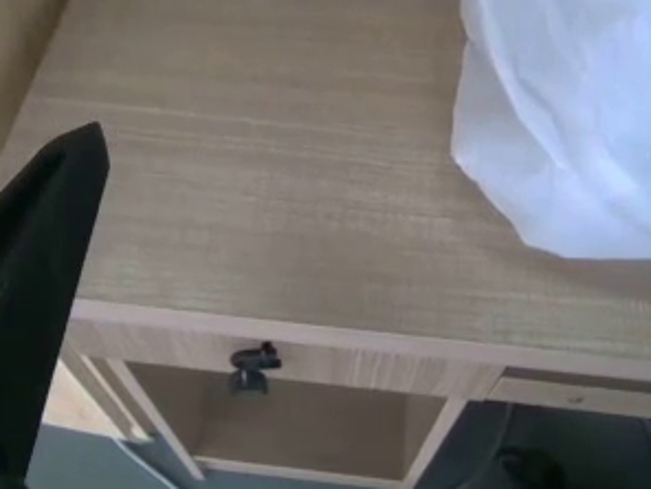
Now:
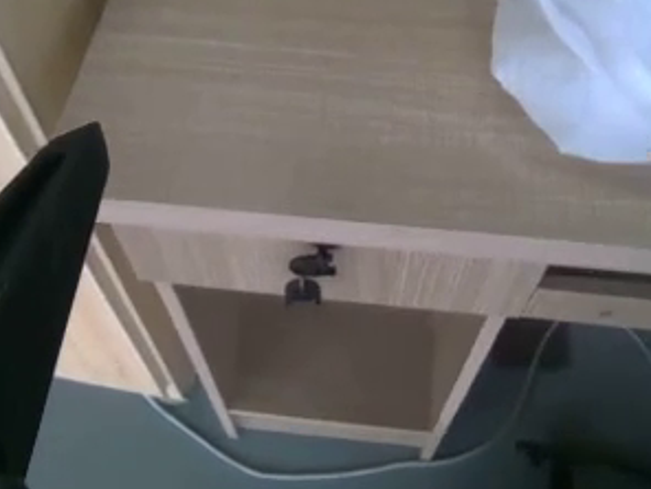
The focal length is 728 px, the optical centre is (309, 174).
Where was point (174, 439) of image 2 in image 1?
[141, 481]
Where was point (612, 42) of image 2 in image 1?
[579, 131]
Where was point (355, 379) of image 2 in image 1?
[324, 424]
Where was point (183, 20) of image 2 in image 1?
[122, 84]
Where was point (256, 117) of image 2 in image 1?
[194, 198]
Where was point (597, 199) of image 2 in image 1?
[561, 297]
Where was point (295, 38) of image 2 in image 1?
[242, 105]
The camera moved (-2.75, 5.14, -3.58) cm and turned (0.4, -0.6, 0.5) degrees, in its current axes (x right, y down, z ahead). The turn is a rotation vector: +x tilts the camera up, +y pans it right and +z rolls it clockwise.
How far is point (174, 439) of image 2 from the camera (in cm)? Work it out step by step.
Match in image 1: (141, 481)
Lens distortion: small
With the camera's turn undone = (141, 481) rotated by (-0.4, 0.6, -0.5) degrees = (151, 488)
Parallax in y = 488 − 439 = 49 px
Pixels from centre = 488 − 174 = 314 px
Depth = (focal length × move down − pixels from centre × move ahead) / parallax = (728 × 5.14 − 314 × (-3.58)) / 49 = (3741.92 − (-1124.12)) / 49 = 4866.04 / 49 = 99.3 cm
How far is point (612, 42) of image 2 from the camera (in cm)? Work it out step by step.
Match in image 1: (579, 131)
Lens distortion: small
With the camera's turn undone = (579, 131) rotated by (-0.4, 0.6, -0.5) degrees = (587, 134)
Parallax in y = 134 − 42 = 92 px
Pixels from centre = 134 − 174 = -40 px
Depth = (focal length × move down − pixels from centre × move ahead) / parallax = (728 × 5.14 − (-40) × (-3.58)) / 92 = (3741.92 − 143.2) / 92 = 3598.72 / 92 = 39.1 cm
